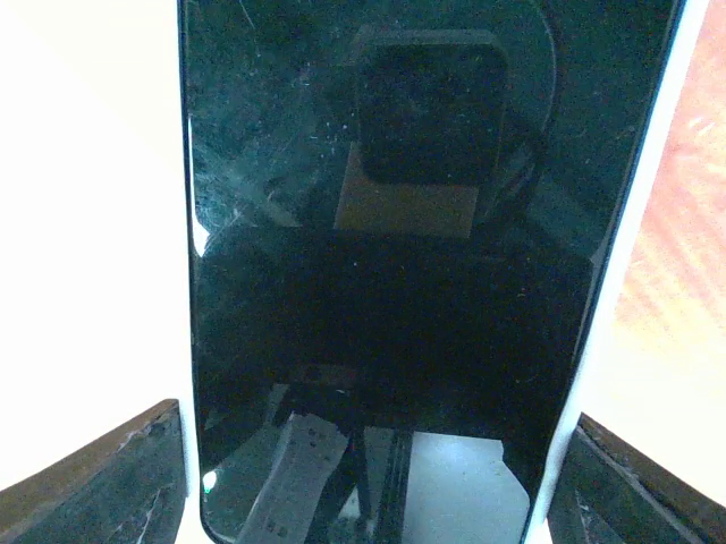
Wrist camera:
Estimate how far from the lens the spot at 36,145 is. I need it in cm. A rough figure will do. Roughly 13 centimeters
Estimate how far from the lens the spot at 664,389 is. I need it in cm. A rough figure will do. Roughly 16 centimeters
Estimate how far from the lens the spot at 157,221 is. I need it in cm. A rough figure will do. Roughly 13 centimeters
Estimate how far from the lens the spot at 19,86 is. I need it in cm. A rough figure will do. Roughly 12 centimeters
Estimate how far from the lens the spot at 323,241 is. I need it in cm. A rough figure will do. Roughly 7 centimeters
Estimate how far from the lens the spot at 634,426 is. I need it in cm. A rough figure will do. Roughly 16 centimeters
